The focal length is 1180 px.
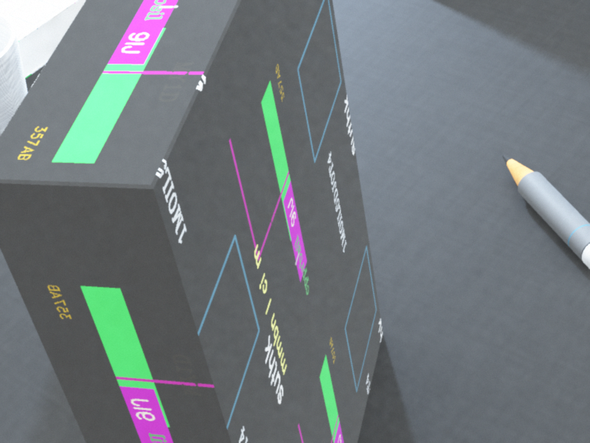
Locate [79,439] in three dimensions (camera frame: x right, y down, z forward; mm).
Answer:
(-113, 115, 620)

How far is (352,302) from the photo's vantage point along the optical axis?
566 millimetres

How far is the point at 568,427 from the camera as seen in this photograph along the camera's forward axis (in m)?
0.579

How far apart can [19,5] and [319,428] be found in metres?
0.518

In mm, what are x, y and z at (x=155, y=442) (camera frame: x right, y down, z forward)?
(-48, 76, 405)

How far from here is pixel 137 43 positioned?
0.374 meters

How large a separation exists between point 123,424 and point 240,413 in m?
0.040

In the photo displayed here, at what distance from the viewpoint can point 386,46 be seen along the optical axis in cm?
84.4

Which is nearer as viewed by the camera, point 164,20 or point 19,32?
point 164,20

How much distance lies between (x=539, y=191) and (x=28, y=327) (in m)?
0.307

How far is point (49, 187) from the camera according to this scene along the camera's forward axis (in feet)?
1.080

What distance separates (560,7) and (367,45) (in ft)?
0.461

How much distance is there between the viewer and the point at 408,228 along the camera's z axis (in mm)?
701

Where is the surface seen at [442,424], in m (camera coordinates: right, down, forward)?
(0.074, 0.102, 0.592)

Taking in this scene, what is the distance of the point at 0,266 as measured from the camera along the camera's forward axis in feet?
2.401

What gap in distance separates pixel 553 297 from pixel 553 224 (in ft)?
0.159

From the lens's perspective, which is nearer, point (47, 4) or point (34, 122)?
point (34, 122)

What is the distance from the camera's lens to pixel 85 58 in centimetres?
37.2

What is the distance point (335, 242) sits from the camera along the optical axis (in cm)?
52.7

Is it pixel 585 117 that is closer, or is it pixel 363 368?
pixel 363 368

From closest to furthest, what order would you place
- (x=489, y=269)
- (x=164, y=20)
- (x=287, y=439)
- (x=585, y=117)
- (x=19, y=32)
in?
(x=164, y=20) → (x=287, y=439) → (x=489, y=269) → (x=585, y=117) → (x=19, y=32)

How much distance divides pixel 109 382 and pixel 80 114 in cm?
9.2

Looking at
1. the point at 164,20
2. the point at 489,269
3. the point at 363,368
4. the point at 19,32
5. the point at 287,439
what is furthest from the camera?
the point at 19,32
